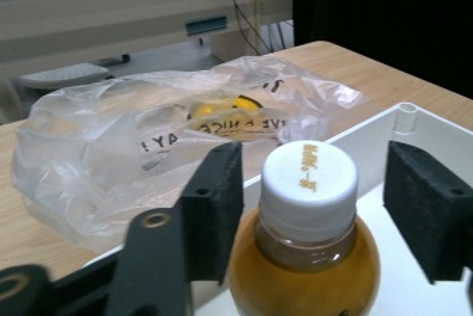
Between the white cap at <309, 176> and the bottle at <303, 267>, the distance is 2.5 cm.
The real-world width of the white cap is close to 2.3 cm.
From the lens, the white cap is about 7.5 cm away.
